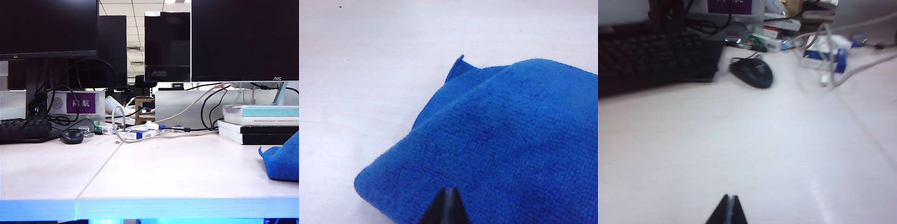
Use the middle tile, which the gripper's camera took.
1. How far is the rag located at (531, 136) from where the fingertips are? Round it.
0.05 m.
